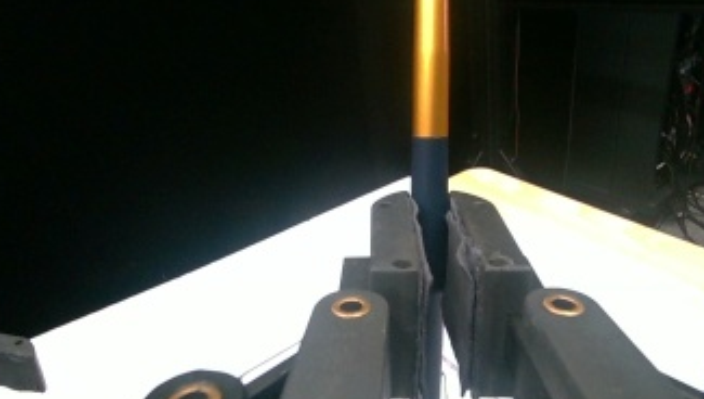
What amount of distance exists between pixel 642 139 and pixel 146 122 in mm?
1298

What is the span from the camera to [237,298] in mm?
372

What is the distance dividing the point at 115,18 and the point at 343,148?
1.620 ft

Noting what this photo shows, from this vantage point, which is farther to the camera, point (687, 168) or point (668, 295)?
point (687, 168)

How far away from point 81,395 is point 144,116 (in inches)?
23.68

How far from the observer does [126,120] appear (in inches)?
31.79

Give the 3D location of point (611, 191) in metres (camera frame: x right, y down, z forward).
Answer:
(0.827, -0.024, 1.431)

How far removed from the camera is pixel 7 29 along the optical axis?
2.273 feet

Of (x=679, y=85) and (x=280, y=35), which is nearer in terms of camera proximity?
(x=280, y=35)

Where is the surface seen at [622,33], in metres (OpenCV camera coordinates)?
(0.739, -0.453, 1.226)

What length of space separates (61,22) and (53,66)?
0.211ft

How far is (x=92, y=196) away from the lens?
2.674 ft

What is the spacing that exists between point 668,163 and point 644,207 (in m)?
0.188

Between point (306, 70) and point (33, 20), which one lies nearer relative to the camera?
point (33, 20)

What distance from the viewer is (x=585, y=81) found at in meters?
1.332

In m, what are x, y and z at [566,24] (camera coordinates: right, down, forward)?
(0.600, -0.487, 1.269)

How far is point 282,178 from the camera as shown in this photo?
1.005 meters

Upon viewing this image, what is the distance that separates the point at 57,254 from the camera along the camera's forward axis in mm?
818

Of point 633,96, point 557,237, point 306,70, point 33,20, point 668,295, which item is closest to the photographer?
point 668,295

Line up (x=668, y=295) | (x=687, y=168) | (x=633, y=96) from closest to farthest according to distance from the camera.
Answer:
(x=668, y=295)
(x=633, y=96)
(x=687, y=168)

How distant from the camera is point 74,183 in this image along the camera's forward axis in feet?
2.606

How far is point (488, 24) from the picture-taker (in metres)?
1.187

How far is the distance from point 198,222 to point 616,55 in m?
1.171
